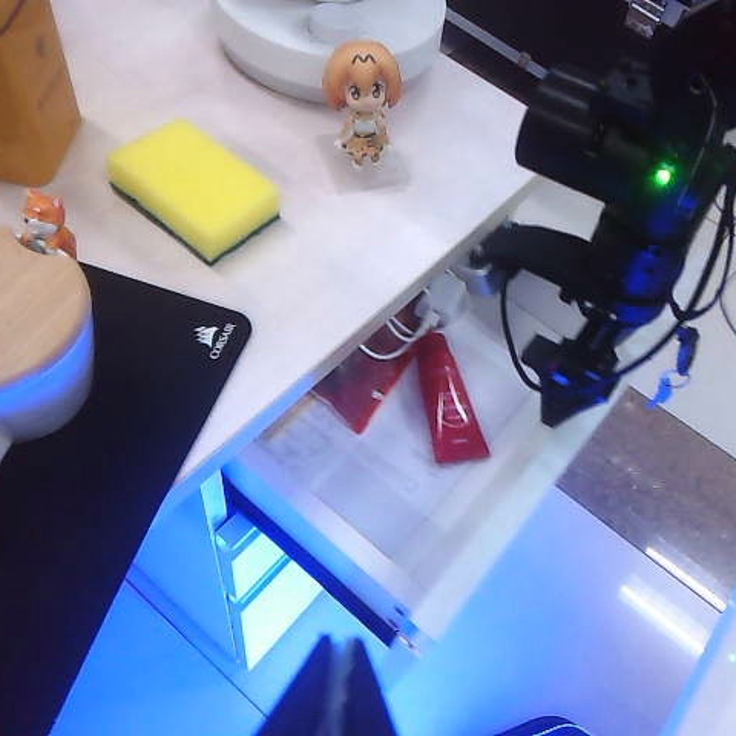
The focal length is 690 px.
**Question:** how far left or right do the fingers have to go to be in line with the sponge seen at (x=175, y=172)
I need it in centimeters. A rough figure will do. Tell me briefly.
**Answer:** Just about 15 centimeters left.

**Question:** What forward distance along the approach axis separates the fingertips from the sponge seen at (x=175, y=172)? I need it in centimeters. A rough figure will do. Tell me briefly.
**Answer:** 42 centimeters along the approach axis.

